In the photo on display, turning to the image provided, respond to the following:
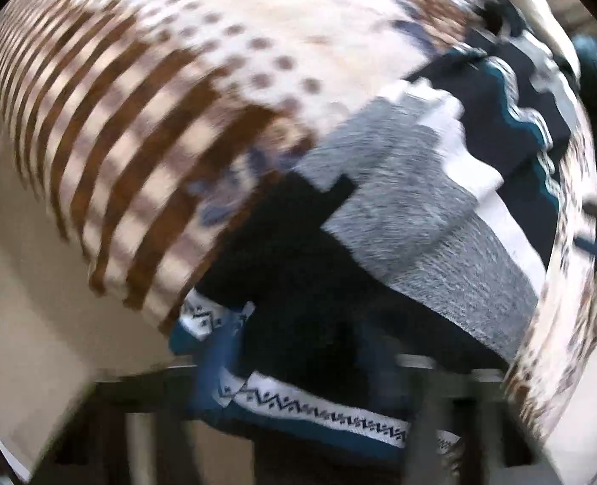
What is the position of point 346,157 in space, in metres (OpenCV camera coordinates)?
(0.022, -0.039, 0.114)

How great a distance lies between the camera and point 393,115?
0.116 m

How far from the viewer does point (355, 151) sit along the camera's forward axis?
115mm

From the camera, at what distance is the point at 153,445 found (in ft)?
0.131

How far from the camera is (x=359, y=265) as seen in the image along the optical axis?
108 mm

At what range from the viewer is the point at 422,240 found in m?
0.107

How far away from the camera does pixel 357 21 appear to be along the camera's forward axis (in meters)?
0.121

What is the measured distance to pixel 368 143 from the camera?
0.115m

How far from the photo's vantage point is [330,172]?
11.3 centimetres

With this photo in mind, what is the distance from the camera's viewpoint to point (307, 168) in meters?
0.113

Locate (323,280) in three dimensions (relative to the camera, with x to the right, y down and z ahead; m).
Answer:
(0.010, 0.016, 0.108)

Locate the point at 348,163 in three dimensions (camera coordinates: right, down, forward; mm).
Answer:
(23, -36, 114)
